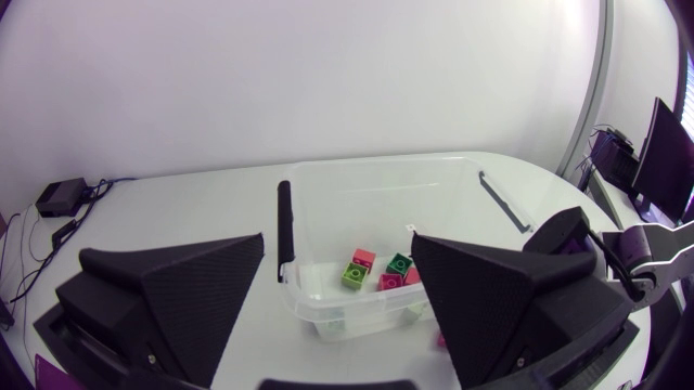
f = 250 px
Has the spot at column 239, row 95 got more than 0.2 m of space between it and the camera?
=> yes
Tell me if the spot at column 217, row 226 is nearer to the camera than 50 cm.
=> yes
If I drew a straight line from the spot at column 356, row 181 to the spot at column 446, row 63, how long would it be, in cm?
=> 48.0 cm
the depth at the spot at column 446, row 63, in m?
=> 0.563 m
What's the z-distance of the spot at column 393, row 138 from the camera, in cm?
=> 66.8 cm
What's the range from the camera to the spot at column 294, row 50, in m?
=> 0.474 m
